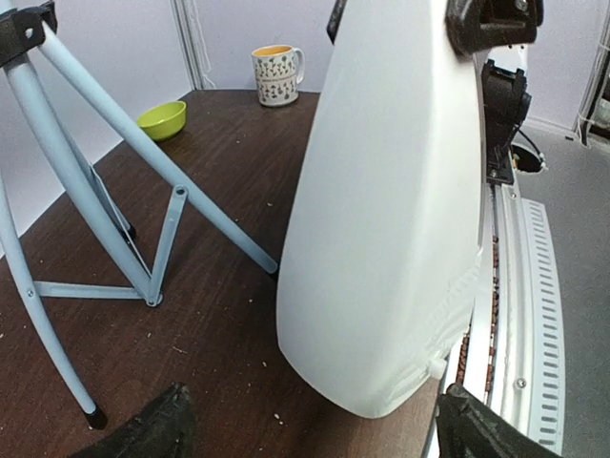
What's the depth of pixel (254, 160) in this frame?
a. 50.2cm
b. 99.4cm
a

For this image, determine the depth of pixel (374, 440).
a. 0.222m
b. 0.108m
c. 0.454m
a

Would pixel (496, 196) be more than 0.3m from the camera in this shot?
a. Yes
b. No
a

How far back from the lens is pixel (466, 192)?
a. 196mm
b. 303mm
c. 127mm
c

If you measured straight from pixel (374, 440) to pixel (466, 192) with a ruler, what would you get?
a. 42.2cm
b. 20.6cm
b

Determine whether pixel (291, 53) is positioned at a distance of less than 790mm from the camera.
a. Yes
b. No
a

